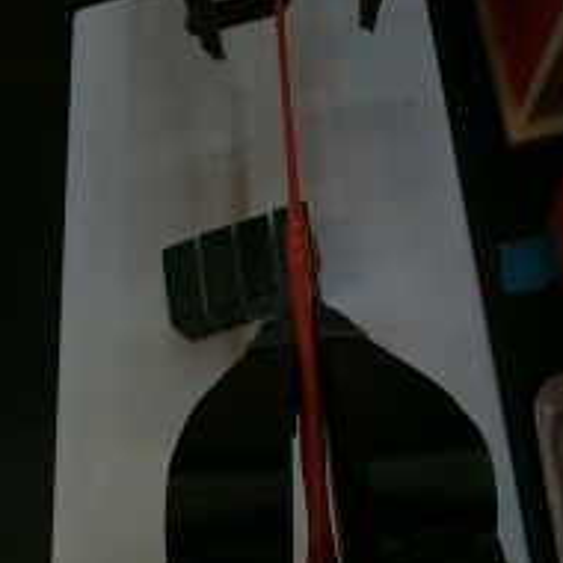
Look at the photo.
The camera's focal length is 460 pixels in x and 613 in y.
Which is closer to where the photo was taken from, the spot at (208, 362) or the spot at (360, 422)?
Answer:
Of the spot at (208, 362) and the spot at (360, 422), the camera is closer to the spot at (360, 422).
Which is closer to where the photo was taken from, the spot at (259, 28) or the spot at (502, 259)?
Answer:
Of the spot at (259, 28) and the spot at (502, 259), the camera is closer to the spot at (502, 259).
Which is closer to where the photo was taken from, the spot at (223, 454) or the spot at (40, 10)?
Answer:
Of the spot at (223, 454) and the spot at (40, 10), the camera is closer to the spot at (223, 454).
